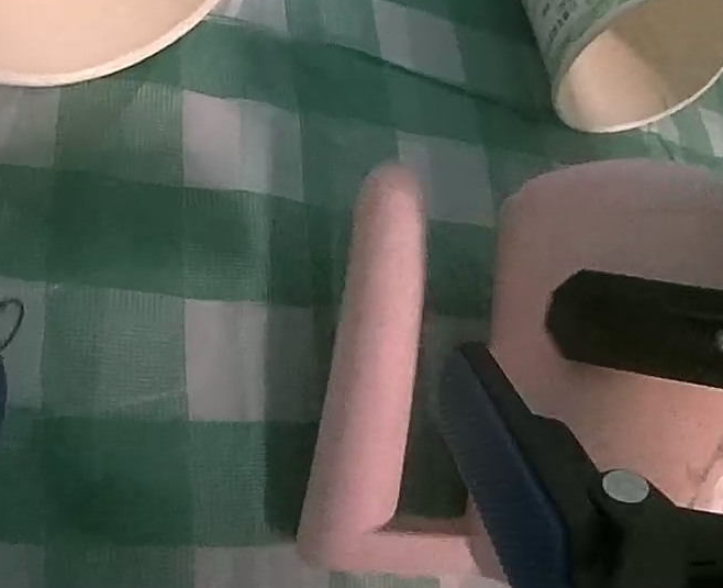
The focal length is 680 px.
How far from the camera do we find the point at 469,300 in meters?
0.21

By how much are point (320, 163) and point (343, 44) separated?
4.8 centimetres

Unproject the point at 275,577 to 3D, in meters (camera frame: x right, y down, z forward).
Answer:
(-0.018, 0.070, 0.156)

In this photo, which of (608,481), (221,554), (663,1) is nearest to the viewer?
(608,481)

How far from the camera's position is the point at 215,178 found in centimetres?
17.5

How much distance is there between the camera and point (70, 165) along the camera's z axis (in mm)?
156

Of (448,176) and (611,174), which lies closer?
(611,174)

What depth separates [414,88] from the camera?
222 mm

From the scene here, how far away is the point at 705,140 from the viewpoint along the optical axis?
1.039 feet

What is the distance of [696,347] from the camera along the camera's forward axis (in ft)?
0.39

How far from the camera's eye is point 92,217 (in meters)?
0.16

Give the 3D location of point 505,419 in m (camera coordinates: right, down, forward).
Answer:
(0.022, 0.019, 0.099)

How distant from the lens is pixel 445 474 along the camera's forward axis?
0.19 meters

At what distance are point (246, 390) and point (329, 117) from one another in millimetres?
87

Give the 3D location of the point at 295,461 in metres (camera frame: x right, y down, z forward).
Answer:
(-0.015, 0.042, 0.167)

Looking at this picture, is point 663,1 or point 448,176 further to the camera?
point 663,1

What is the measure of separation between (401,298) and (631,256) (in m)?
0.05

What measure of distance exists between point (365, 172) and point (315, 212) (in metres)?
0.02

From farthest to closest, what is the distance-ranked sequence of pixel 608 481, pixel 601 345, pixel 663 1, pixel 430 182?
1. pixel 663 1
2. pixel 430 182
3. pixel 601 345
4. pixel 608 481

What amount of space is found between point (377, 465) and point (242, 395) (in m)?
0.04

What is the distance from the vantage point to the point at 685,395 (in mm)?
135

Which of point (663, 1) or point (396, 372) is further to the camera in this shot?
point (663, 1)

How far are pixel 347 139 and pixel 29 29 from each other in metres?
0.10
